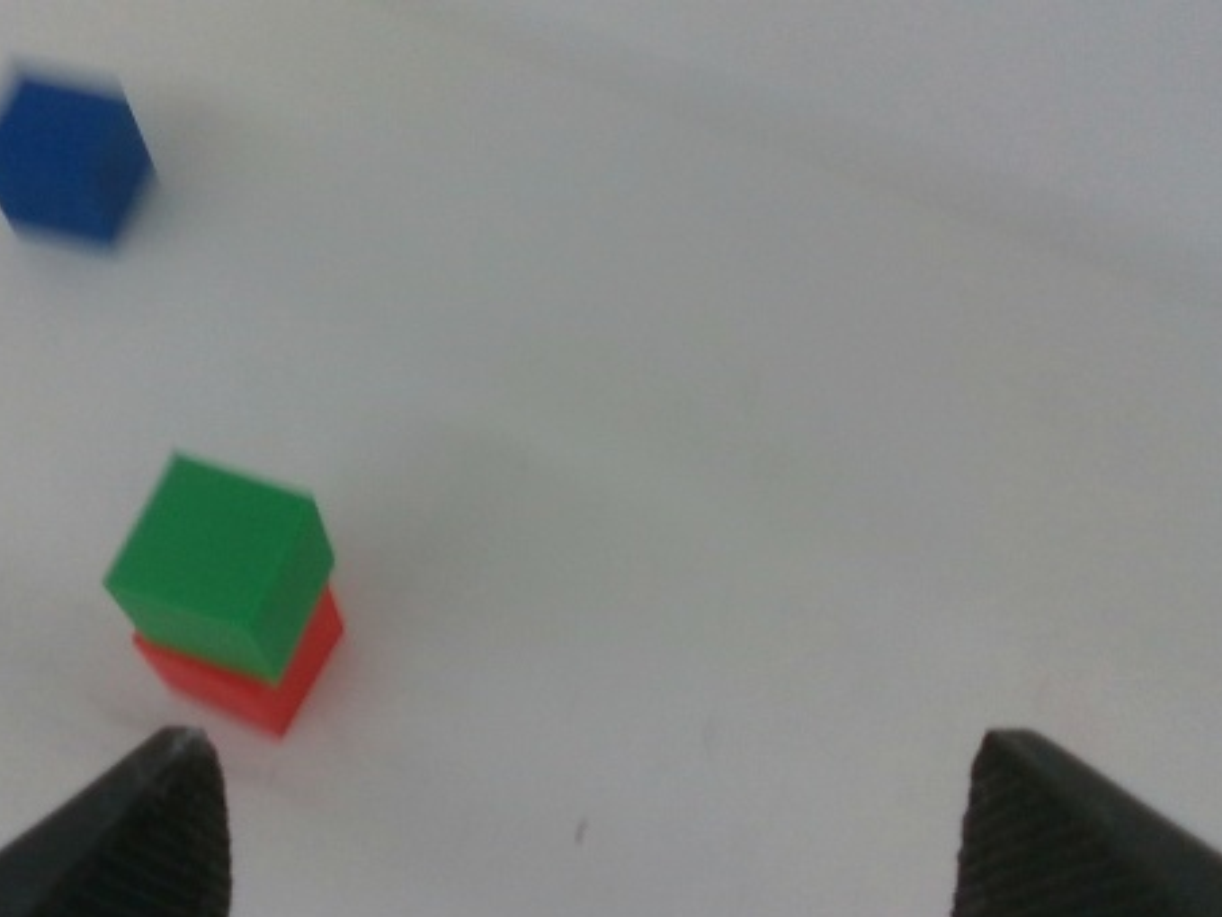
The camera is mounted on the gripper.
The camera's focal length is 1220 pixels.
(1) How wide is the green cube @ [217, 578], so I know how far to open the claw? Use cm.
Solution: 6.4cm
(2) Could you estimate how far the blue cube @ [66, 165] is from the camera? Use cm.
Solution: 51.8cm
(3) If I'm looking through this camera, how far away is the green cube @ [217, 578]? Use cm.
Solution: 38.1cm
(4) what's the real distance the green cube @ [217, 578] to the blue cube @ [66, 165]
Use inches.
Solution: 9.3in
